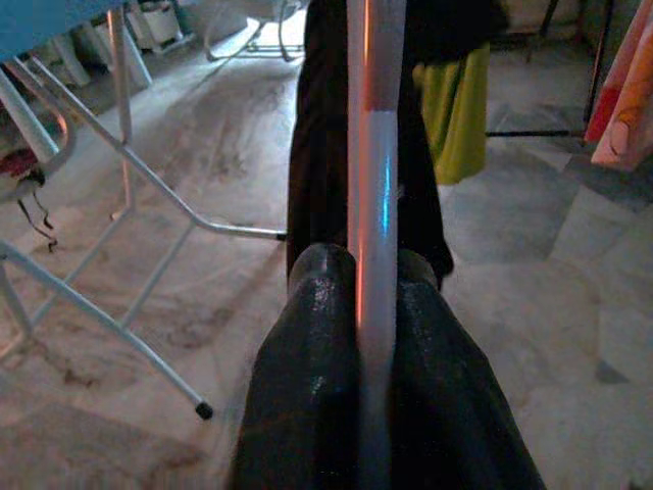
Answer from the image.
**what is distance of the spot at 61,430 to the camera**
Depth: 835 mm.

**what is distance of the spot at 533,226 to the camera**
Depth: 1060 mm.

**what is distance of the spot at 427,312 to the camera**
Depth: 67 mm.

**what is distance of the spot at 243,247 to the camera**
Depth: 1128 mm.

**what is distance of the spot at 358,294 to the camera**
Depth: 66 mm.

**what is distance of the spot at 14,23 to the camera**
Depth: 315 mm.

